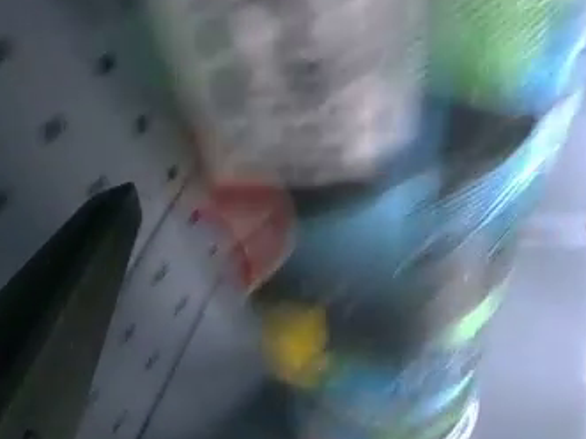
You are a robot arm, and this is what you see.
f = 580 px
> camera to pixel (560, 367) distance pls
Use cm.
20.9 centimeters.
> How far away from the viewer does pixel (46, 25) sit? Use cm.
14.0 centimeters.
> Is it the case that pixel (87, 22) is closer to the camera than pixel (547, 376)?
Yes.
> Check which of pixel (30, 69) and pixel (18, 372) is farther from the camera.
Pixel (30, 69).
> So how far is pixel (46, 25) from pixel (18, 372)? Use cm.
9.2 centimeters.
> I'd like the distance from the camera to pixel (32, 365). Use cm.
8.0 centimeters.
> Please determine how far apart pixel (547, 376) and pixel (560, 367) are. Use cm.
0.6 centimeters.
